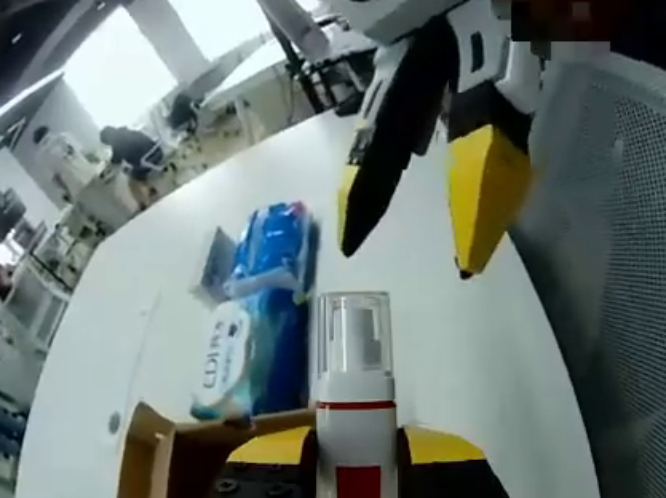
Q: Is the gap between the camera and the bottle at <355, 442> smaller than 8 centimetres? (yes/no)
A: No.
Q: Is the gap between the camera and the surface at <130, 115> smaller than 200 centimetres? (yes/no)
A: No.
Q: Is the gap between the camera and the surface at <213, 321> smaller than 18 centimetres? (yes/no)
A: No.
Q: Is the gap between the camera and the surface at <427, 335> smaller than 10 centimetres? (yes/no)
A: No.
Q: Is the gap between the camera and the surface at <296, 249> smaller than 70 centimetres? (yes/no)
A: Yes.
Q: Is the gap between the camera and the surface at <447, 21> smaller than 5 centimetres? (yes/no)
A: No.
